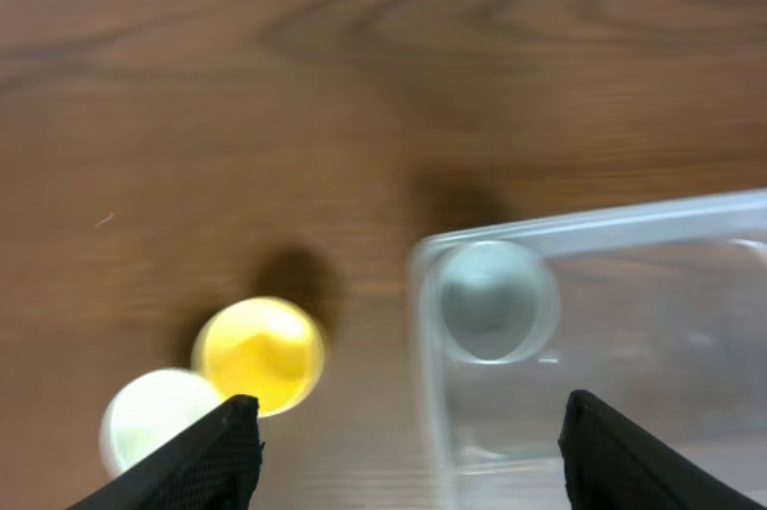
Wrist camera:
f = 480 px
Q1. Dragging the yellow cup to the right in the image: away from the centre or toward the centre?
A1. Toward the centre

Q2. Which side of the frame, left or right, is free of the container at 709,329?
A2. Left

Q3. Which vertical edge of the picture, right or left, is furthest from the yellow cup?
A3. Right

